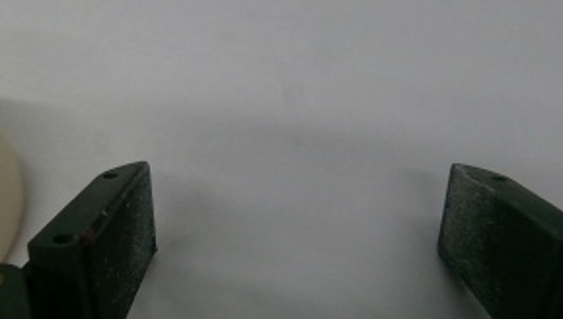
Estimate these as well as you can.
<question>nearer the camera? pixel (x=332, y=125) or pixel (x=503, y=228)</question>
<answer>pixel (x=503, y=228)</answer>
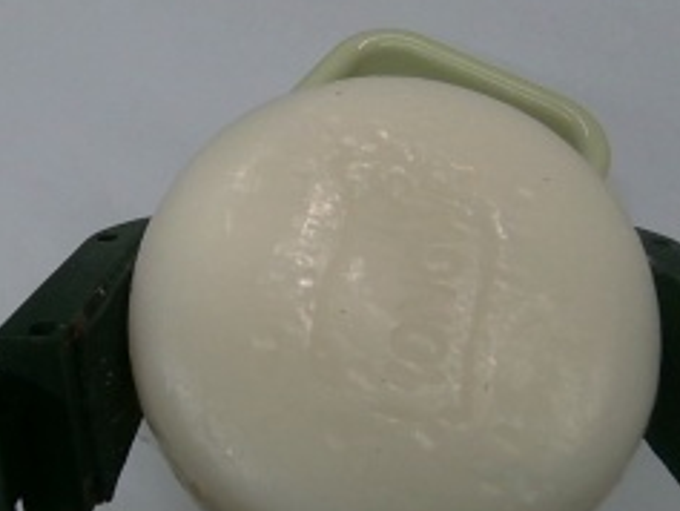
<question>nearer the camera? pixel (x=632, y=18) or pixel (x=492, y=409)</question>
<answer>pixel (x=492, y=409)</answer>
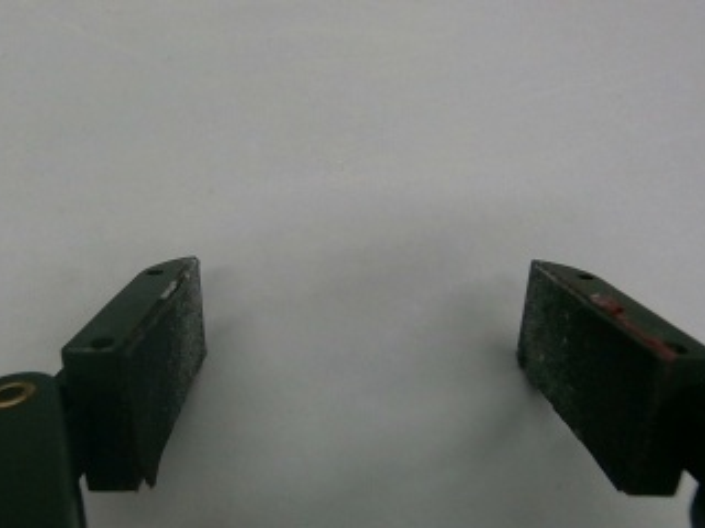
<question>nearer the camera? pixel (x=578, y=38) or pixel (x=558, y=401)</question>
<answer>pixel (x=558, y=401)</answer>
